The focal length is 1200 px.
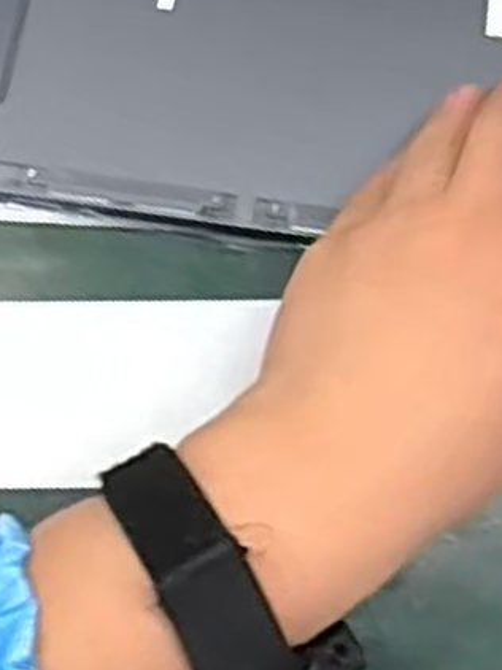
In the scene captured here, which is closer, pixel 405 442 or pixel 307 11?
pixel 405 442

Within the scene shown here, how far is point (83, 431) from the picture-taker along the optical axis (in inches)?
15.04

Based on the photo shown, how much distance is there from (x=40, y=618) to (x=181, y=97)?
0.190m

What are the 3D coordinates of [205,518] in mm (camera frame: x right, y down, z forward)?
(-10, 41, 280)

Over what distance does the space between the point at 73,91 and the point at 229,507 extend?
0.578 ft

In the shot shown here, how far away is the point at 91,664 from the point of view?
0.903 ft

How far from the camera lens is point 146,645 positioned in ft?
0.907

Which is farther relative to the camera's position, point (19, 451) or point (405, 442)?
point (19, 451)

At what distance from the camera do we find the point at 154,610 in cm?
27.6

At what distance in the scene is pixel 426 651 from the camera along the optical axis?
1.201ft

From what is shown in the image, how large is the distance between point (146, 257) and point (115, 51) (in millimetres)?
71

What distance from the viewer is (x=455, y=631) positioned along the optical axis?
367mm

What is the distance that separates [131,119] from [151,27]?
33mm

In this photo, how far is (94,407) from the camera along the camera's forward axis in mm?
383

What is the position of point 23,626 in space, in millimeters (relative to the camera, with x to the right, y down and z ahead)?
(-50, 63, 275)

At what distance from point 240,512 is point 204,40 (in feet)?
0.615

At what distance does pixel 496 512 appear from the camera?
0.373 metres

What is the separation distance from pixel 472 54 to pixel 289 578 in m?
0.204

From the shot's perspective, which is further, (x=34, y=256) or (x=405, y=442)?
(x=34, y=256)

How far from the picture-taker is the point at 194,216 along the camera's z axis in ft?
1.254

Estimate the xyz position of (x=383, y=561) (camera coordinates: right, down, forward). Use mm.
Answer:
(32, 53, 297)
